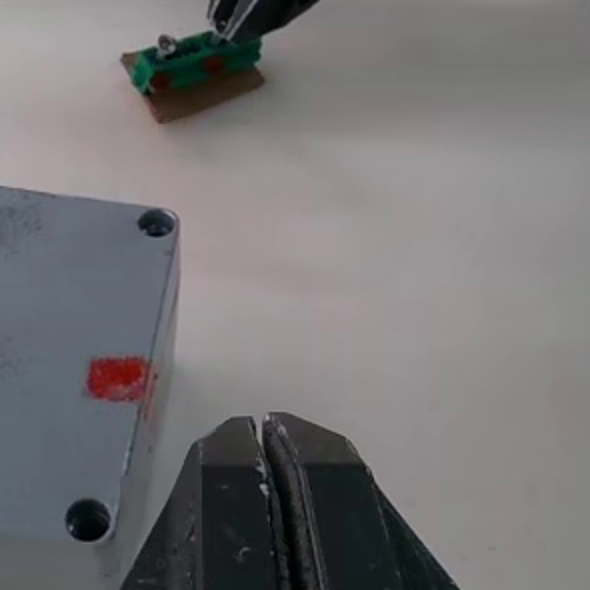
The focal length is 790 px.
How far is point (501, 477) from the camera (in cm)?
19.8
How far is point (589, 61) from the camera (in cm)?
29.2
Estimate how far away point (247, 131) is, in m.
0.260
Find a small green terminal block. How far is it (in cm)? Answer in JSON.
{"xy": [177, 65], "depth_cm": 25.3}
